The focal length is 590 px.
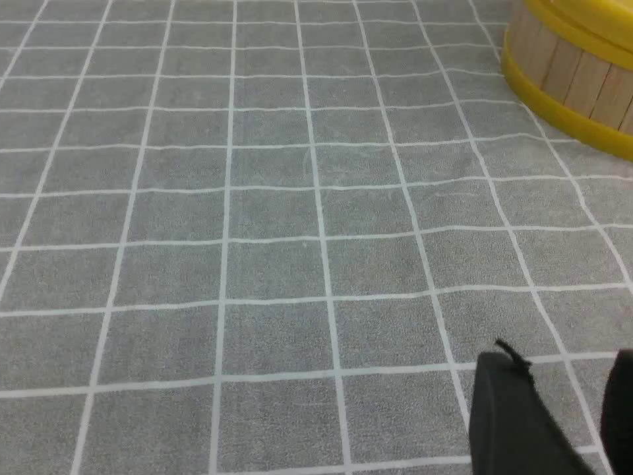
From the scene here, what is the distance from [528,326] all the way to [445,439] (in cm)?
7.0

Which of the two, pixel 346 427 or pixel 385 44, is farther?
pixel 385 44

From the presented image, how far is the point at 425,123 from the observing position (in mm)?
369

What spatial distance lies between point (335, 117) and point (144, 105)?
11.5 centimetres

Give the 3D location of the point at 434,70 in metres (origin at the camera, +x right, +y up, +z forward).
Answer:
(0.083, 0.117, 0.417)

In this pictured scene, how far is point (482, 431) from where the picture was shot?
0.336 ft

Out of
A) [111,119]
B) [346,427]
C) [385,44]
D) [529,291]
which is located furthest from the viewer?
[385,44]

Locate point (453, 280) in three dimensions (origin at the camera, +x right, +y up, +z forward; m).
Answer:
(0.064, -0.020, 0.275)

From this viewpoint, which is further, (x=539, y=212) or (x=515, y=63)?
(x=515, y=63)

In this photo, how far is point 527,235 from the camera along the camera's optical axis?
0.985 ft

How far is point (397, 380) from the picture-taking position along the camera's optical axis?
235mm

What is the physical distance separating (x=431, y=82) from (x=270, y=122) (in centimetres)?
12.0

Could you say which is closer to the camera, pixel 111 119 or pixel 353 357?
pixel 353 357

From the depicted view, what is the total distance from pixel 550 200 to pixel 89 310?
238 millimetres

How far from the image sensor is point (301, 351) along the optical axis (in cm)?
24.3

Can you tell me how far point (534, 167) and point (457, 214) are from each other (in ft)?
0.220

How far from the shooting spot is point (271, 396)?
0.227m

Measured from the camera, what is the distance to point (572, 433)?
0.224 metres

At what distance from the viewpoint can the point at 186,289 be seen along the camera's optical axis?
26.3 cm

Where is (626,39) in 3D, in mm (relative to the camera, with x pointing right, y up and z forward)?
(167, 107, 320)

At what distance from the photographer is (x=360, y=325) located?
0.254 metres

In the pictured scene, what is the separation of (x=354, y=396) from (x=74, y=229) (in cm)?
15.4

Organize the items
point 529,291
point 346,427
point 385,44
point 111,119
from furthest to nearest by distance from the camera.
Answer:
point 385,44, point 111,119, point 529,291, point 346,427
